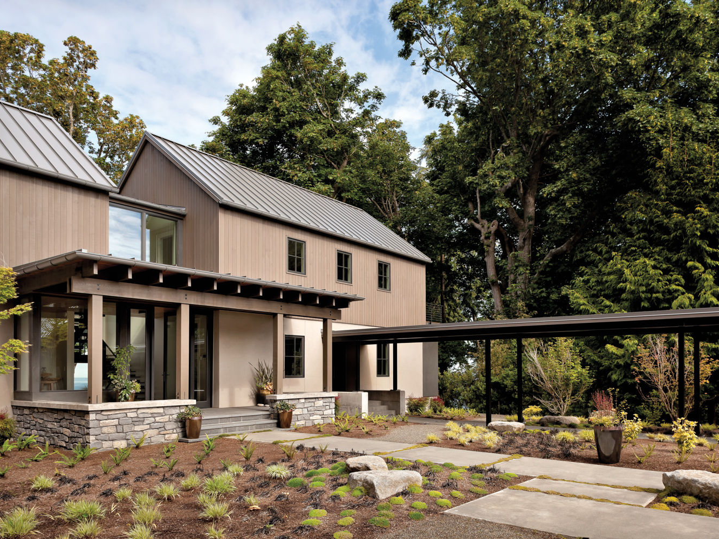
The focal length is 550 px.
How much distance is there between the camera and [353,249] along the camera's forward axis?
18483 mm

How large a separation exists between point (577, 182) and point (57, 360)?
756 inches

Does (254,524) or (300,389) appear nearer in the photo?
(254,524)

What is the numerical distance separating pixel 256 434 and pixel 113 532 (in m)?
6.19

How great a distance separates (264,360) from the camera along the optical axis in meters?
14.3

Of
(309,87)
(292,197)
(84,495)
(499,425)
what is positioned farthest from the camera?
(309,87)

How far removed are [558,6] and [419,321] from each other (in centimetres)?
1475

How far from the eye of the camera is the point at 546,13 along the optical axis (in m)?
23.6

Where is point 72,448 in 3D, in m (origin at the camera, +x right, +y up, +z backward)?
(-4.65, -2.90, -9.06)

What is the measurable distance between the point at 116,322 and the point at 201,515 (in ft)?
24.1

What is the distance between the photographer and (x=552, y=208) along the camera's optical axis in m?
22.5

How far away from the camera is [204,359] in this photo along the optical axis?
13187 mm

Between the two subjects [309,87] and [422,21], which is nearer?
[422,21]

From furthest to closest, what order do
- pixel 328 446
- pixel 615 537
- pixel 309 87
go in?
pixel 309 87 > pixel 328 446 > pixel 615 537

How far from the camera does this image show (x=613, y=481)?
265 inches

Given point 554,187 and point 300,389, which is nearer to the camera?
point 300,389

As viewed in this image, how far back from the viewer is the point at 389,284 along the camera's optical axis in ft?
66.0

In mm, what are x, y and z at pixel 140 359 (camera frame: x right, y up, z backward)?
(-4647, -1918, -11825)

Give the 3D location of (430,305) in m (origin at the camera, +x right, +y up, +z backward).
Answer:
(3.44, -1.77, -26.64)

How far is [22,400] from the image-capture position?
10.2 meters

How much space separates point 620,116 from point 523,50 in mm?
4604

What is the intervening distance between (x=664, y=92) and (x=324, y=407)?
17638mm

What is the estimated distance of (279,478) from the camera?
6.63m
